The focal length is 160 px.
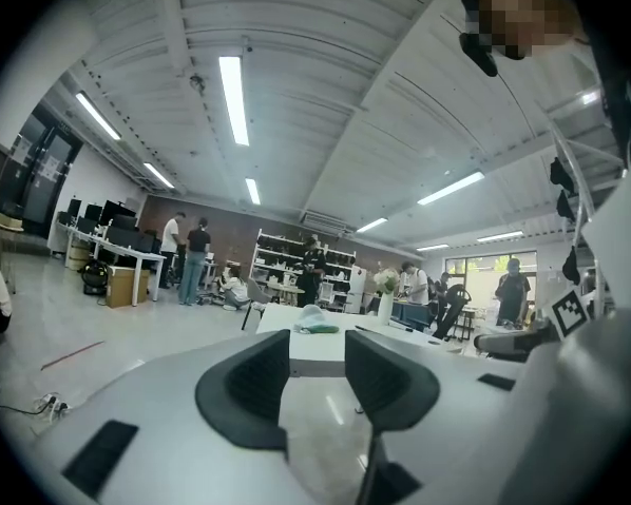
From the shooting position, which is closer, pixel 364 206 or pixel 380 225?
pixel 364 206

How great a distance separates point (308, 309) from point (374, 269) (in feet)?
16.293

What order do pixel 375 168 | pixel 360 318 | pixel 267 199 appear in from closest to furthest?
1. pixel 360 318
2. pixel 375 168
3. pixel 267 199

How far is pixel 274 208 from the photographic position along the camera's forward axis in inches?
186.80

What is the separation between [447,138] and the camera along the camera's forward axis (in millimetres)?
1414

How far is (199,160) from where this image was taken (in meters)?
2.725

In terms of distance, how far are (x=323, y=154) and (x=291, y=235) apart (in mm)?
2941

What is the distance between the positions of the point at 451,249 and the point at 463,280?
1.183 meters

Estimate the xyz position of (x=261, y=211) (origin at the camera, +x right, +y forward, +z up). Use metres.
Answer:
(-1.695, 4.768, 1.291)

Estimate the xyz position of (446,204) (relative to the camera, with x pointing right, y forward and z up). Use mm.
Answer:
(2768, 2733, 1040)

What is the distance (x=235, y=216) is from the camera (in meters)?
4.617

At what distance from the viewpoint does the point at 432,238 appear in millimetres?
4486

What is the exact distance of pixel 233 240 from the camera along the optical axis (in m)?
4.515

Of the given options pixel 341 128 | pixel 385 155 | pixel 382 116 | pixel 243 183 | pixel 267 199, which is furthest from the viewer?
pixel 267 199

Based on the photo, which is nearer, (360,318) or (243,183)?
(360,318)

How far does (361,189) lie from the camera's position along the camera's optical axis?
3107 mm

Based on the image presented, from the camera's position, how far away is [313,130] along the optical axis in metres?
1.888

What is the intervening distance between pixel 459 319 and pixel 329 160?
5.080 meters

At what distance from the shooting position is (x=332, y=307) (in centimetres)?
452.5

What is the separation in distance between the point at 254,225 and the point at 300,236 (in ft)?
4.787

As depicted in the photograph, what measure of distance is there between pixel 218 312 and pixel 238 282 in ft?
2.302

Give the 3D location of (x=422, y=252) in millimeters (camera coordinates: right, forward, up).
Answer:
(3879, 5145, 12)

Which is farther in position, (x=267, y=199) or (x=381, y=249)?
(x=381, y=249)
